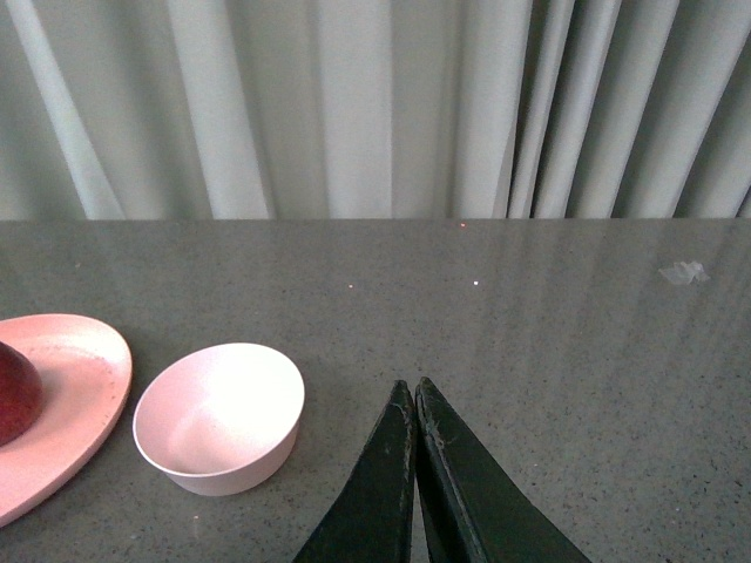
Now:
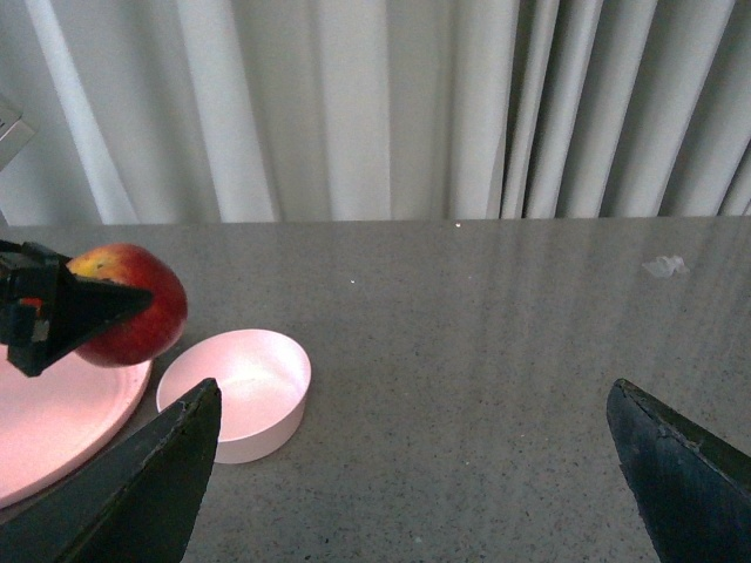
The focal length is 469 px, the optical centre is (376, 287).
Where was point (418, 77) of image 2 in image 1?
[423, 67]
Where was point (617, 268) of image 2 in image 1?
[632, 274]
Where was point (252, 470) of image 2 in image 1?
[239, 504]
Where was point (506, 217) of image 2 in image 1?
[513, 216]
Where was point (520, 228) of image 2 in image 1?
[528, 228]
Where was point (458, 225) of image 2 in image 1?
[463, 225]
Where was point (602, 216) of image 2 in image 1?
[615, 216]
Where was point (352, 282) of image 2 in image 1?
[350, 286]
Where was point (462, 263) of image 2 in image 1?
[468, 267]
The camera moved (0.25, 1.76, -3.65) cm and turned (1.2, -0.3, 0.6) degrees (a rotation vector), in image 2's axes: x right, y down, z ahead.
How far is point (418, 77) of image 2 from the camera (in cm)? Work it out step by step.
Match in image 1: (423, 67)
Lens distortion: small
Without the rotation = (423, 67) rotated by (-1.2, 0.3, -0.6) degrees = (423, 78)
Disparity in x = 423 - 418 = 5 px, too small to triangulate
Depth ~ 60.8 cm
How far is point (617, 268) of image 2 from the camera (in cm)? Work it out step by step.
Match in image 1: (632, 274)
Lens distortion: small
Without the rotation = (632, 274) rotated by (-1.2, 0.3, -0.6) degrees = (635, 281)
Disparity in x = 635 - 617 = 18 px
Pixels from centre = 635 - 376 = 259 px
Depth = (focal length * move right - pixels from centre * move ahead) / disparity = (469 * 0.25 - 259 * (-3.65)) / 18 = (117.25 - (-945.35)) / 18 = 1062.6 / 18 = 59.0 cm
